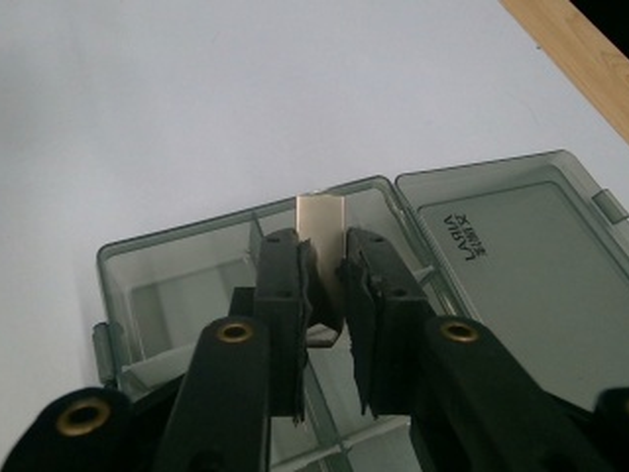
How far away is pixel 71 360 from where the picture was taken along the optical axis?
0.583ft

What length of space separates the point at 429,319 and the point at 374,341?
0.01m

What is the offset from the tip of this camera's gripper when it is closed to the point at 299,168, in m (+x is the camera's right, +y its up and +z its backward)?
(-0.010, 0.046, -0.136)

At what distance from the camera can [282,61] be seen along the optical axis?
0.29m

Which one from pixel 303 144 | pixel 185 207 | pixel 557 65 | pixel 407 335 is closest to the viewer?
pixel 407 335

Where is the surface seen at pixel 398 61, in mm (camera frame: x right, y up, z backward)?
(59, 124, -308)

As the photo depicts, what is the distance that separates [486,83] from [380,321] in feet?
0.95

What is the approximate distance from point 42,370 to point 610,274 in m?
0.29

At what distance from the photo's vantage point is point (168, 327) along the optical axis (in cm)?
19.2

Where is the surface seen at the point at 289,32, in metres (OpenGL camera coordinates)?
(-0.018, 0.146, -0.305)

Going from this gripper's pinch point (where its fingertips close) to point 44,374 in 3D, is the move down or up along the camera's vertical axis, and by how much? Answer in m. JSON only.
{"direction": "down", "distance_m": 0.053}

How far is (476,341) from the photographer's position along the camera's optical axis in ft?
0.21

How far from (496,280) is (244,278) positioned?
12.7cm

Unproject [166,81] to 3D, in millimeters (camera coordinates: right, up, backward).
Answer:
(-94, 98, -264)

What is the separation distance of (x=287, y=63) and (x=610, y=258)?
0.742ft

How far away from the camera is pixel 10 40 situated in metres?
0.26

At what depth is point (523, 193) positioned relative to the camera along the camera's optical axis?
0.824ft

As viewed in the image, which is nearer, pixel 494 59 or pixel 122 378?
pixel 122 378

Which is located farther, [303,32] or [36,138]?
[303,32]

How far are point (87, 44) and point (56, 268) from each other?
0.16 m

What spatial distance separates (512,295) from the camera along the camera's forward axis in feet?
0.73

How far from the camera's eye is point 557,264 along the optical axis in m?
0.24

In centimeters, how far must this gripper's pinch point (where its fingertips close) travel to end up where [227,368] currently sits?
5.8

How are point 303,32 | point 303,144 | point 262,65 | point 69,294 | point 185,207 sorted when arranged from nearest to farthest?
point 69,294 → point 185,207 → point 303,144 → point 262,65 → point 303,32

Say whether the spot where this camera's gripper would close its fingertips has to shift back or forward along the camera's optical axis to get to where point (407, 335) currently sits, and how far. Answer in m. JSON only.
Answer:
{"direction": "back", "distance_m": 0.039}

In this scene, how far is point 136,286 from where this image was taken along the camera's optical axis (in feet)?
0.65

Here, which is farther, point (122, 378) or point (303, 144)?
point (303, 144)
